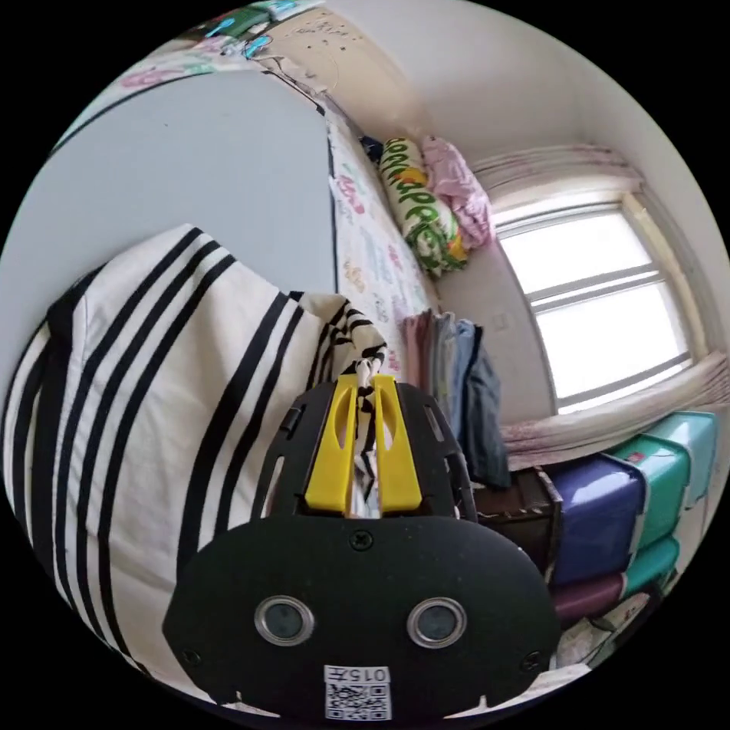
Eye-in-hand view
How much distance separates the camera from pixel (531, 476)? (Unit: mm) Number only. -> 742
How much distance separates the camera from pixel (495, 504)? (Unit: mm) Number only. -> 628
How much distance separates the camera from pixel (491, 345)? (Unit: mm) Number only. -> 1338
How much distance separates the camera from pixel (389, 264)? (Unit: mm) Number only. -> 729
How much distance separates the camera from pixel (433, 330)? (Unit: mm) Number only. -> 637
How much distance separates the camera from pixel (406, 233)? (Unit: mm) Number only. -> 1147
